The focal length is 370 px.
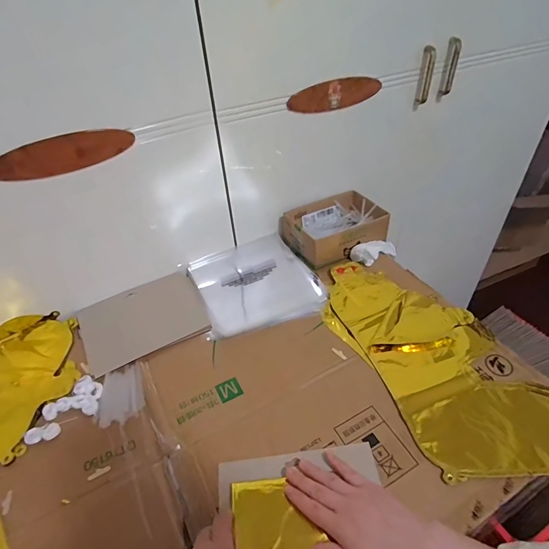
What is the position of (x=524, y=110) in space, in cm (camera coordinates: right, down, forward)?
(68.1, -44.3, 100.4)

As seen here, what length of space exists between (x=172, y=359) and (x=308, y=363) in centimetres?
21.5

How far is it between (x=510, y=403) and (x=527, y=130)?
0.876 metres

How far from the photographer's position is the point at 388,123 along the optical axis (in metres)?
1.280

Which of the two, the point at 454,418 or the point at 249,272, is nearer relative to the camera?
the point at 454,418

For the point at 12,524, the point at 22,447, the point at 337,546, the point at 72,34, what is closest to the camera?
the point at 337,546

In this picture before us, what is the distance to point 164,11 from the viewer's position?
637mm

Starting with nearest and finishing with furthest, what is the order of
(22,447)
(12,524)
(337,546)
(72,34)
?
(337,546) → (12,524) → (22,447) → (72,34)

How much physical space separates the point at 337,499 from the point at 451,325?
1.137 ft

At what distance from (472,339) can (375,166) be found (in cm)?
99.8

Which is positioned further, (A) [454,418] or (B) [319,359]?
(B) [319,359]

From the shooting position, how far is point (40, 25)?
0.601 meters

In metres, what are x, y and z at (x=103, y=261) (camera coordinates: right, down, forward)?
(-0.321, -0.022, 0.703)

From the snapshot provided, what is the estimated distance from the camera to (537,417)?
19.26 inches

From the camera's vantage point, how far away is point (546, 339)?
884mm

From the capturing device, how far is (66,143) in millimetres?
542

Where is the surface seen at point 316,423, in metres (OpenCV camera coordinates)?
(0.058, 0.206, 0.497)

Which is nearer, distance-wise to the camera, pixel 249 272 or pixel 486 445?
pixel 486 445

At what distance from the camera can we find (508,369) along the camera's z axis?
1.789 feet

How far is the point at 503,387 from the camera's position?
52.2 cm

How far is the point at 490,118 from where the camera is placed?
3.454 feet

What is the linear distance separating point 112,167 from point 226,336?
0.361 meters

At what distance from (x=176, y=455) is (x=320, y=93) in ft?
2.063
